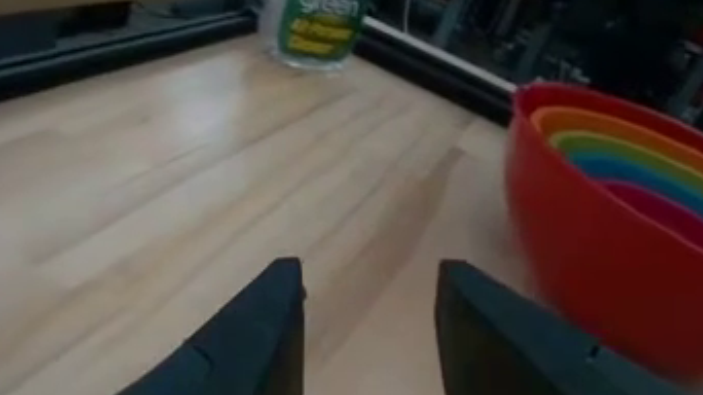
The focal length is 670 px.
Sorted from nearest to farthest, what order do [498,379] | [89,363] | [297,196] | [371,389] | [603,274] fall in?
[498,379] → [89,363] → [371,389] → [603,274] → [297,196]

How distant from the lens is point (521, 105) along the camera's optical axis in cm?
44.5

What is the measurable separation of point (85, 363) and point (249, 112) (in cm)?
29.8

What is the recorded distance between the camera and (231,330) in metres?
0.078

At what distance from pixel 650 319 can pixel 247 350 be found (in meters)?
0.343

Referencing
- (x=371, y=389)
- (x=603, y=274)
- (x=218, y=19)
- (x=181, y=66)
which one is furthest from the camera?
(x=218, y=19)

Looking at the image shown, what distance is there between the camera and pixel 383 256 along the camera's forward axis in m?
0.431

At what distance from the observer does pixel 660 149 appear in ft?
1.702

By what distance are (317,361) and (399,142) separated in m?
0.300

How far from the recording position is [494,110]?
72.7cm

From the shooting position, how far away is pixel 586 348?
0.077 metres

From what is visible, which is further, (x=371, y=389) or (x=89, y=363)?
(x=371, y=389)

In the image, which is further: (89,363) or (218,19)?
(218,19)

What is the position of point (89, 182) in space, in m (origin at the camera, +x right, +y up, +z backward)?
(-0.155, 0.009, -0.386)

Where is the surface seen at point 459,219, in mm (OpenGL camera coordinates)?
(81, -16, -511)

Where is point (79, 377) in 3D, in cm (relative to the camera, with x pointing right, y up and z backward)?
(-11.3, -7.4, -27.2)

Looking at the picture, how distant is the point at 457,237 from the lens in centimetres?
48.4

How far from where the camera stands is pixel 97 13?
616 mm

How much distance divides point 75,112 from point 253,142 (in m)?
0.128

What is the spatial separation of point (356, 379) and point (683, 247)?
175mm

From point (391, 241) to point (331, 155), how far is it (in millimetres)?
109

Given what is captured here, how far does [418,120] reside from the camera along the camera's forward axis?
0.657m
